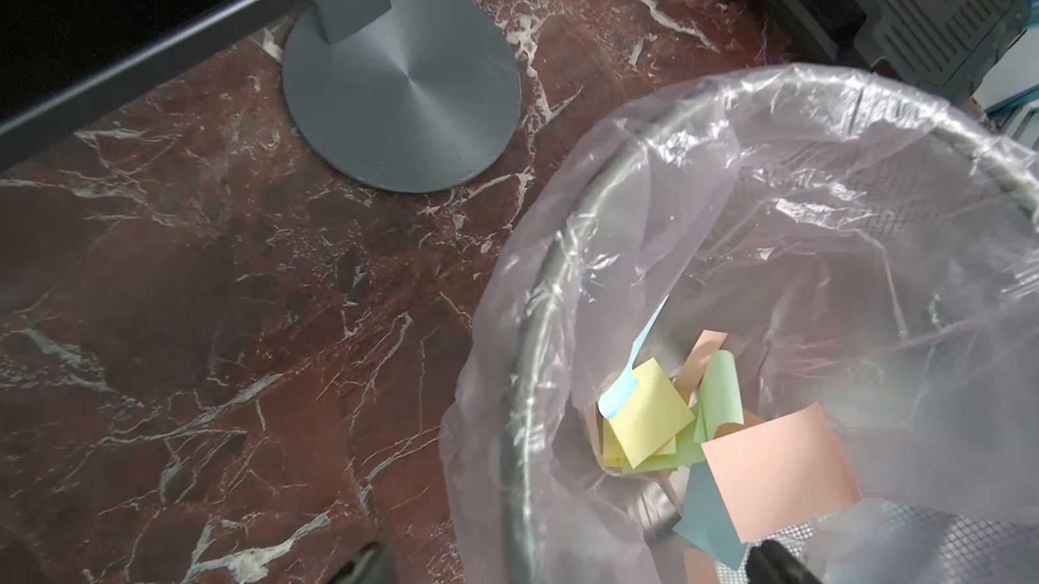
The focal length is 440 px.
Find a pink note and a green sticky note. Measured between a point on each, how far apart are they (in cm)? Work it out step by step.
Pink note: pixel (777, 465), depth ~ 26.0 cm
Green sticky note: pixel (721, 389), depth ~ 29.0 cm
Difference across the image ~ 4.4 cm
Depth difference = 29.0 - 26.0 = 3.0 cm
Distance = sqrt(difference across the image**2 + depth difference**2) = sqrt(4.4**2 + 3.0**2) = 5.3 cm
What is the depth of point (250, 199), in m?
0.35
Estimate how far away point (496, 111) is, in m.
0.40
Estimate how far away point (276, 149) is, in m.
0.36
